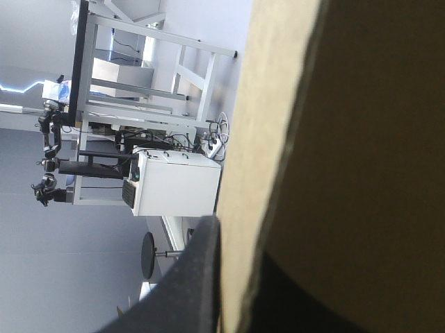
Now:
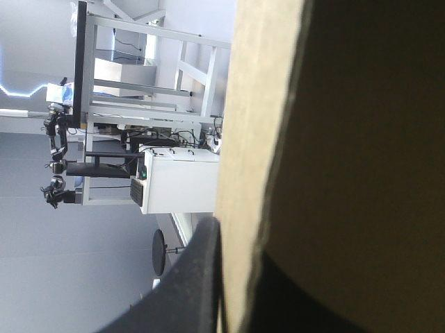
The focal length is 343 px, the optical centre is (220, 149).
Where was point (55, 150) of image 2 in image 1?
[49, 147]
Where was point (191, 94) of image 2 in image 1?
[187, 98]
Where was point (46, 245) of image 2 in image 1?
[34, 243]
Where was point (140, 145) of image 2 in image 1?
[135, 146]
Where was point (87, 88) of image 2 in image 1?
[85, 87]
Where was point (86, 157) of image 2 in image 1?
[79, 156]
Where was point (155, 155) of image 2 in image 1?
[149, 157]
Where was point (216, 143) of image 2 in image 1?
[211, 148]
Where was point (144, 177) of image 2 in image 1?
[137, 179]
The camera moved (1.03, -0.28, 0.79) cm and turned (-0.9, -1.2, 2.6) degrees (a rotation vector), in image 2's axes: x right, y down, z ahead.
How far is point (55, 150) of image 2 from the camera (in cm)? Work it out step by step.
Same point in image 1: (49, 147)
Lens distortion: small
With the camera's turn undone = (49, 147) rotated by (0.9, 1.2, -2.6) degrees = (58, 149)
Disparity in x = 58 − 55 = 3 px, too small to triangulate
Depth by eye ≈ 267.6 cm
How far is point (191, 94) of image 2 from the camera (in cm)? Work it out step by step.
Same point in image 1: (187, 98)
Lens distortion: small
With the camera's turn undone = (187, 98) rotated by (0.9, 1.2, -2.6) degrees = (192, 94)
Disparity in x = 192 − 191 = 1 px, too small to triangulate
Depth by eye ≈ 347.5 cm
